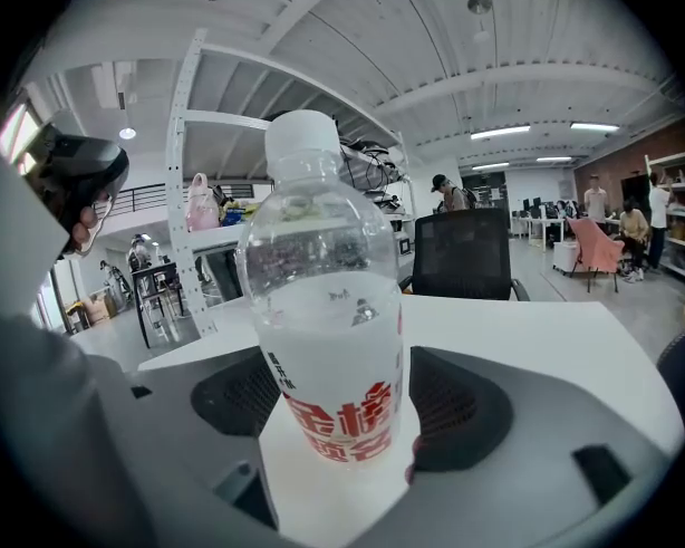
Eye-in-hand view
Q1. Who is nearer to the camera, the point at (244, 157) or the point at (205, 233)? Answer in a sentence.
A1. Between the point at (244, 157) and the point at (205, 233), the one closer to the camera is the point at (205, 233).

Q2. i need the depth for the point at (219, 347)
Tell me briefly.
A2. The camera depth at the point at (219, 347) is 32.3 cm.

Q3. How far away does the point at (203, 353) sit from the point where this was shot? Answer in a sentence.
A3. The camera is separated from the point at (203, 353) by 30.1 cm.

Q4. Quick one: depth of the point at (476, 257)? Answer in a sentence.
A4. Looking through the camera, the point at (476, 257) is about 68.7 cm away.

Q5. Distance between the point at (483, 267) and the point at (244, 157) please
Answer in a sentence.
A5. The estimated distance from the point at (244, 157) to the point at (483, 267) is 133.0 cm.

